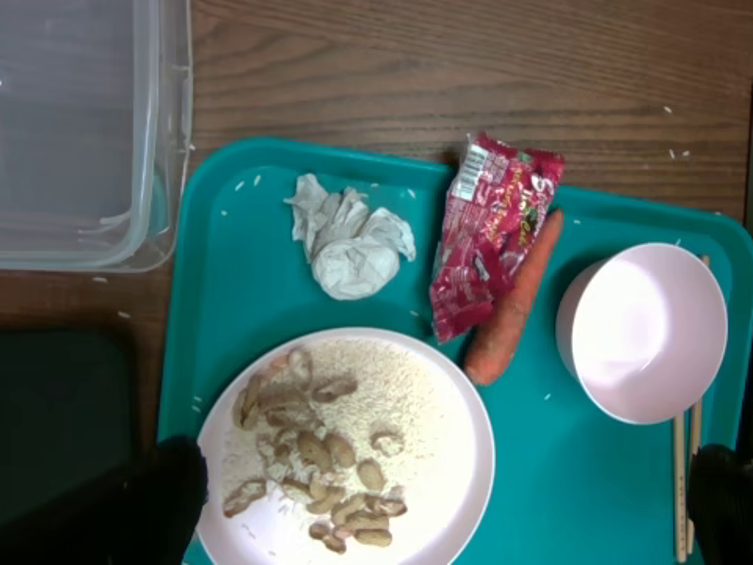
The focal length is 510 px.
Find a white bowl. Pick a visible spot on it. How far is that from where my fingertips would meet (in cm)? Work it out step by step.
Where the fingertips would meet: at (442, 464), depth ~ 9.5 cm
White bowl: at (640, 324), depth ~ 38.1 cm
Ahead = object depth - fingertip depth = 38.1 - 9.5 = 28.6 cm
Right of the fingertips ~ 14.6 cm
Down from the fingertips ~ -0.4 cm
Distance = sqrt(ahead**2 + right**2 + down**2) = sqrt(28.6**2 + 14.6**2 + (-0.4)**2) = 32.1 cm
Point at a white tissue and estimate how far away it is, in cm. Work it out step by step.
Position in the image: (355, 240)
Edge pixels: (294, 211), (394, 275)
Span in pixels = sqrt((394 - 294)**2 + (275 - 211)**2) = 119 px
True span ~ 7.1 cm
Depth = focal length * true span / span in pixels = 510 * 7.1 / 119 = 30.4 cm
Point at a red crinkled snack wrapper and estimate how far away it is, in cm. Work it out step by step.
Position in the image: (504, 185)
Edge pixels: (439, 340), (520, 149)
Span in pixels = sqrt((520 - 439)**2 + (340 - 149)**2) = 207 px
True span ~ 12.7 cm
Depth = focal length * true span / span in pixels = 510 * 12.7 / 207 = 31.3 cm
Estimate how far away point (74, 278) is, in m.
0.288
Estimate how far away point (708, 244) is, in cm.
39.7
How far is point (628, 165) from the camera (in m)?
0.378
